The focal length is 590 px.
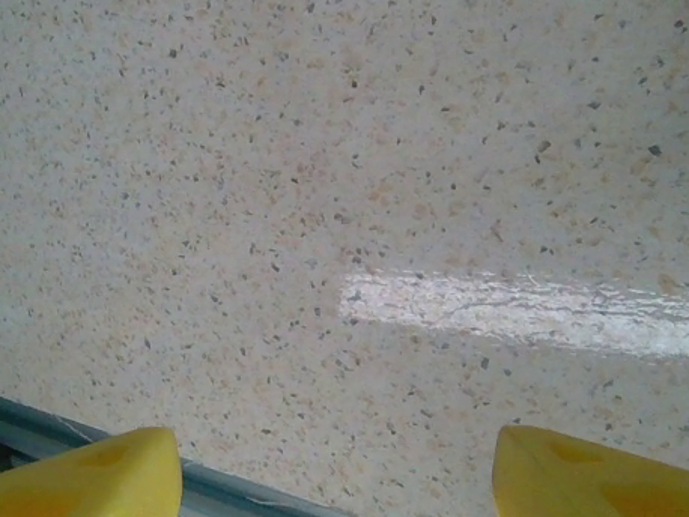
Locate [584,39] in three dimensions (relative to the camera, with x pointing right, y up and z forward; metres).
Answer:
(0.058, 0.053, 0.142)

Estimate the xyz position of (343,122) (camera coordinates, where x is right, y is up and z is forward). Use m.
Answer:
(0.000, 0.043, 0.184)

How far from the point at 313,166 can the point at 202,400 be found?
13.4 centimetres

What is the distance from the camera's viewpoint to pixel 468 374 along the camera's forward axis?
0.191 metres

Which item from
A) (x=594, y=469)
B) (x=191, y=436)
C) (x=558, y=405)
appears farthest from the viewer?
(x=191, y=436)

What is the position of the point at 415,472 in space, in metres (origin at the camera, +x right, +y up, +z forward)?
(0.026, -0.078, 0.217)

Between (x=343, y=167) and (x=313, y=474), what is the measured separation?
0.436 feet

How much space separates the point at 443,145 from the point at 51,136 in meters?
0.191

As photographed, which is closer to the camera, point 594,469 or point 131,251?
point 594,469

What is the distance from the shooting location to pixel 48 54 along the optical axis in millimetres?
247

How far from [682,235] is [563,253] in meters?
0.029

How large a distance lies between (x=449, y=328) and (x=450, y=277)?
1.8 centimetres

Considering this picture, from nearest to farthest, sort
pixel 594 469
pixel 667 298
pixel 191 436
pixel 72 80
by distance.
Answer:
pixel 594 469 < pixel 667 298 < pixel 72 80 < pixel 191 436

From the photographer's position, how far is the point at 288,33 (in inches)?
7.23

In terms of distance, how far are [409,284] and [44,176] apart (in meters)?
0.194

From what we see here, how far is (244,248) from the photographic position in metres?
0.225

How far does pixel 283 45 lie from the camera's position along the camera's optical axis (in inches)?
7.32

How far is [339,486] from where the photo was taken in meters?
0.242

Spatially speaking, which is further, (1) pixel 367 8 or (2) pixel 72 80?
(2) pixel 72 80

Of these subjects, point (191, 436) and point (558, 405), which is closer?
point (558, 405)

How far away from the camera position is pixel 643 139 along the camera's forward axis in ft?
0.469

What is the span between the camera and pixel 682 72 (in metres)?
0.134

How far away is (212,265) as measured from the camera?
23.7 cm
